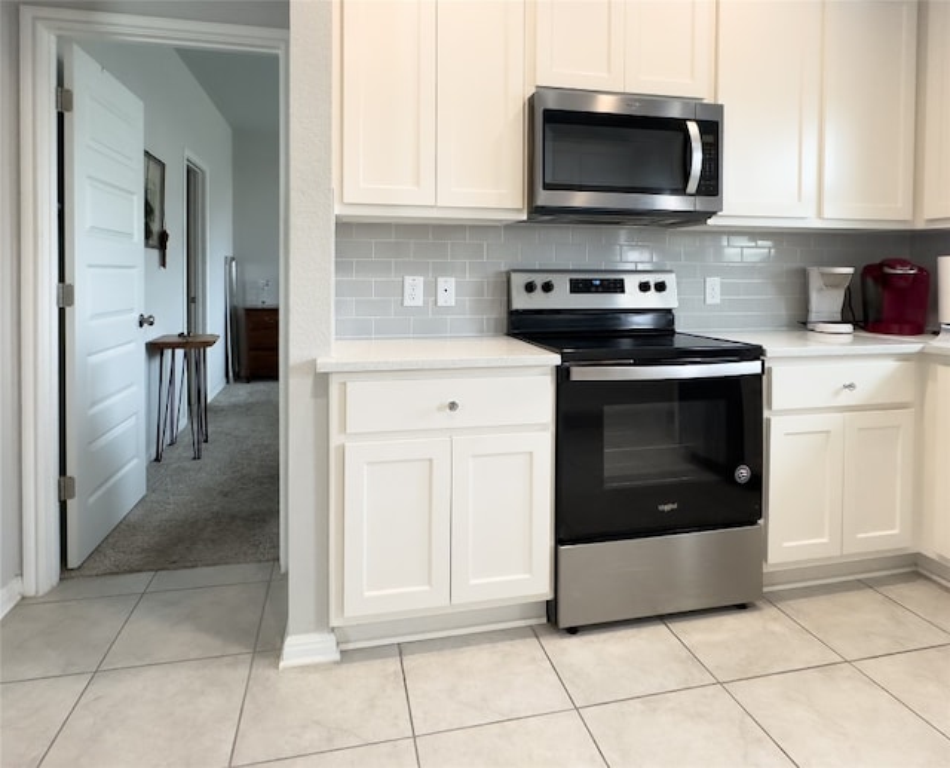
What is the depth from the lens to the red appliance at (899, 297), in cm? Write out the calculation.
Edge pixels: (895, 258), (895, 335)
Actual span across the line of sight: about 31.3 cm
Span in pixels = 335 - 258 = 77 px
Focal length: about 680 px
Depth = focal length * actual span / span in pixels = 680 * 31.3 / 77 = 276.4 cm
